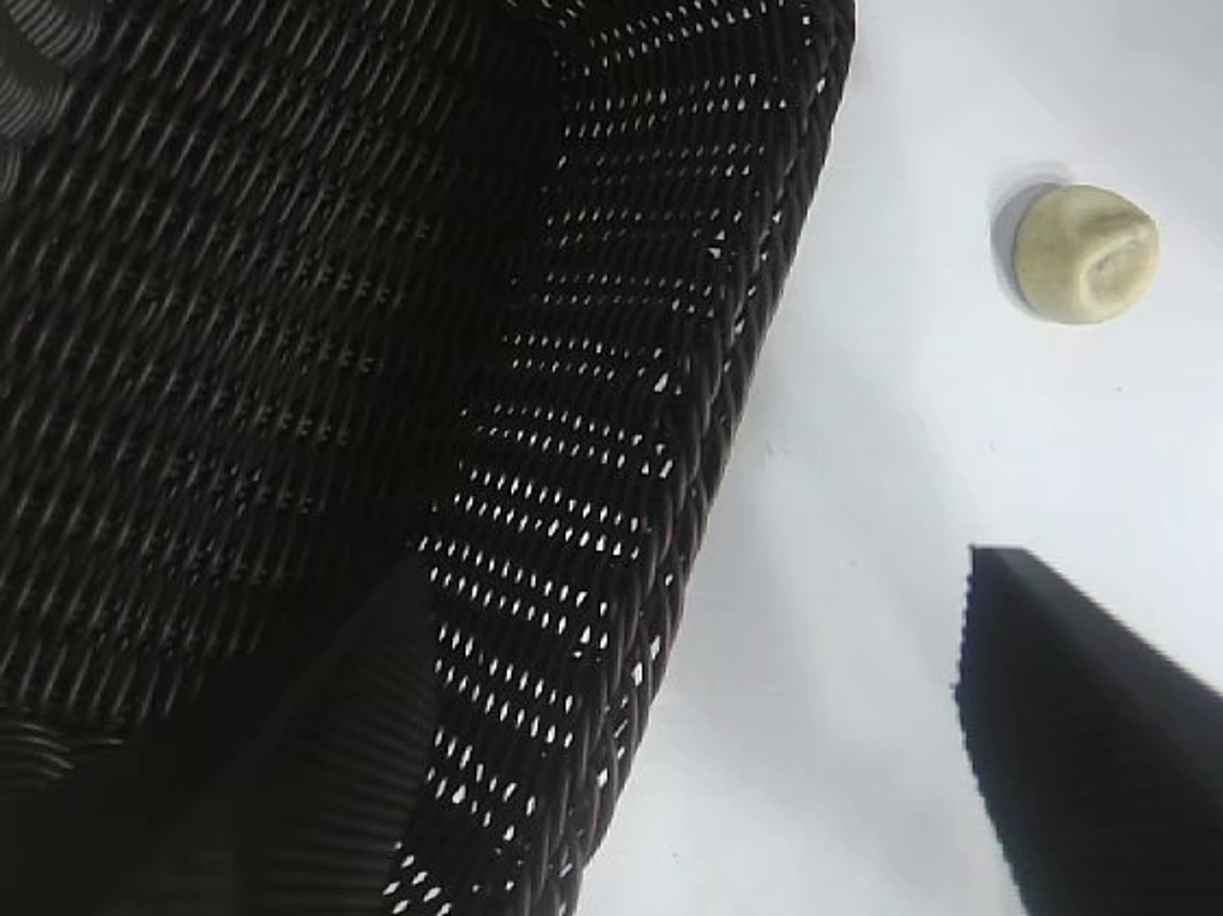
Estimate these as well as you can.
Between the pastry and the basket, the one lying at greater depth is the pastry.
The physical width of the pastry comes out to 54 millimeters.
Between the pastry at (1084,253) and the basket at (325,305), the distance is 270 millimeters.
